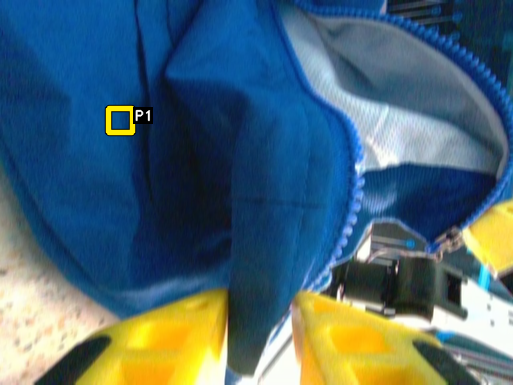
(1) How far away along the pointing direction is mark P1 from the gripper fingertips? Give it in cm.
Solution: 2.9 centimeters more.
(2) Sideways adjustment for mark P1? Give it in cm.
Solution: For mark P1: 4.5 centimeters left.
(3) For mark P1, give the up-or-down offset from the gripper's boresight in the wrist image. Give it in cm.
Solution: A correction of 4.8 centimeters up.
